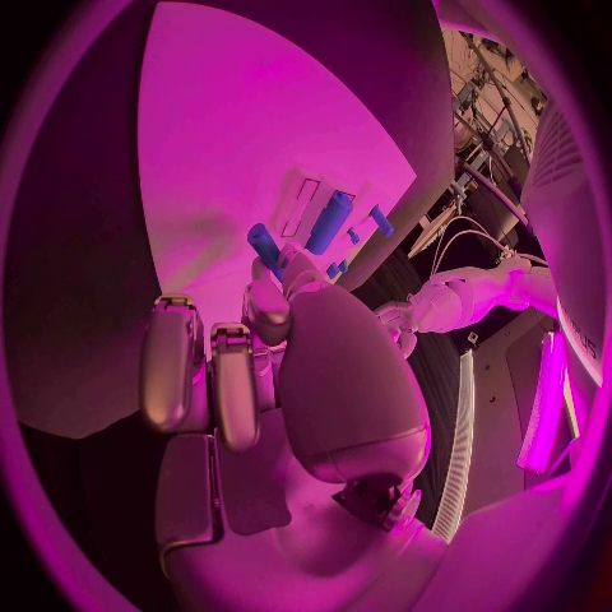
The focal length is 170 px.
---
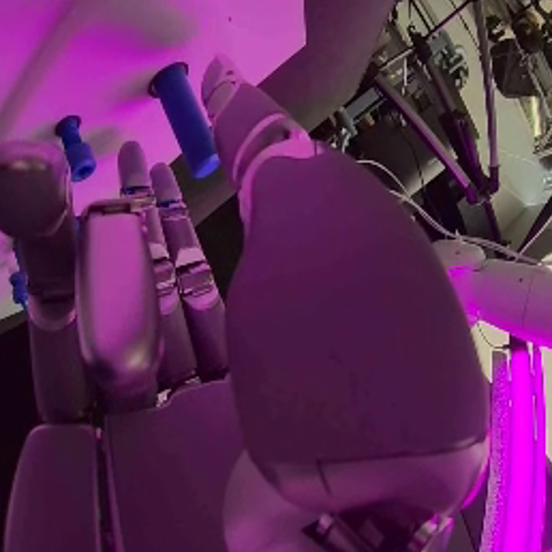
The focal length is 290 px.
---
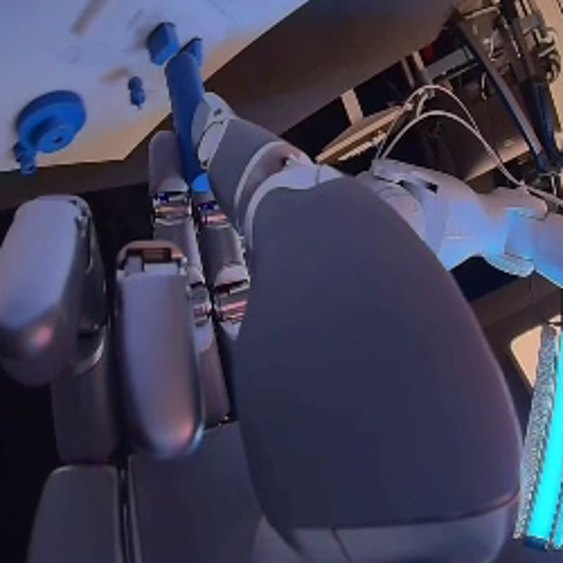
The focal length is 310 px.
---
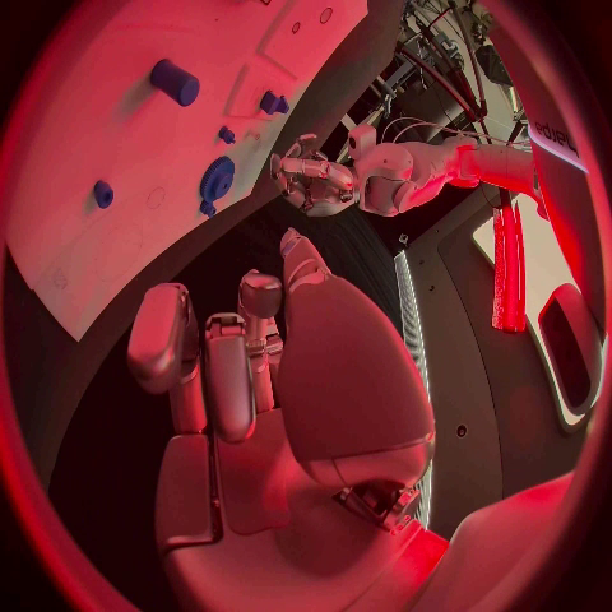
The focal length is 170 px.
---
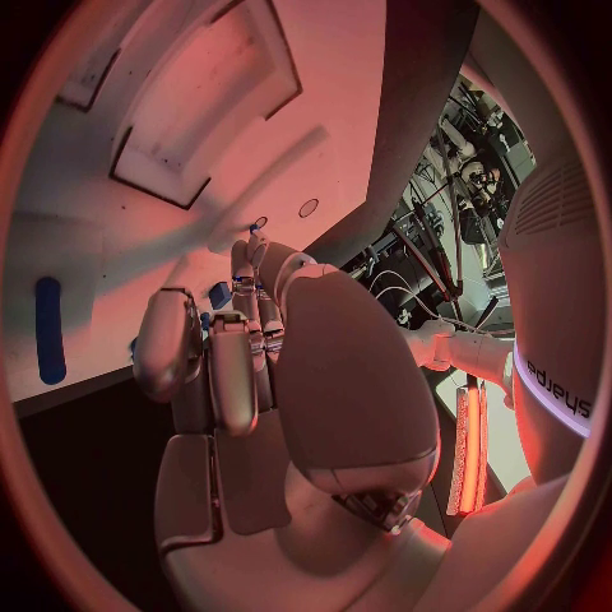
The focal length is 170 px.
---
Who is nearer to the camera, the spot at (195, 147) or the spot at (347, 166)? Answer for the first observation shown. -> the spot at (195, 147)
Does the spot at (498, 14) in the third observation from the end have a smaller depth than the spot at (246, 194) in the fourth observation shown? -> nope
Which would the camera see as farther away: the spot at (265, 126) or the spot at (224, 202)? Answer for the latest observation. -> the spot at (224, 202)
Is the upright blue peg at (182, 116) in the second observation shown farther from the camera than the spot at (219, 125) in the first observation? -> yep
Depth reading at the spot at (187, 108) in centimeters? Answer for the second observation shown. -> roughly 11.1 centimeters
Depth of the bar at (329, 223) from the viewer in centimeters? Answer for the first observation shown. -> roughly 16.4 centimeters
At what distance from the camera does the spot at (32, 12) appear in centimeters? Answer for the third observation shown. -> roughly 10.7 centimeters
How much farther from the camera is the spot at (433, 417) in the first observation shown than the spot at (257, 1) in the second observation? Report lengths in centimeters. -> 118.5 centimeters
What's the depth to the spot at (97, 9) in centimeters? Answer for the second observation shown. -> roughly 6.2 centimeters
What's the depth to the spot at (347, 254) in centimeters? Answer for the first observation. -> roughly 34.1 centimeters
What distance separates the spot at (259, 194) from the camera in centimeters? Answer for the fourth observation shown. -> roughly 44.0 centimeters
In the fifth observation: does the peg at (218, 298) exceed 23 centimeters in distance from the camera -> nope
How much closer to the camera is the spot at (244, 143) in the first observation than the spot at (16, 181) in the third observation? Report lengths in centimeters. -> 16.5 centimeters
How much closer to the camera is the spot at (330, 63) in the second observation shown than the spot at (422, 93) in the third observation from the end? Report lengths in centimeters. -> 84.7 centimeters
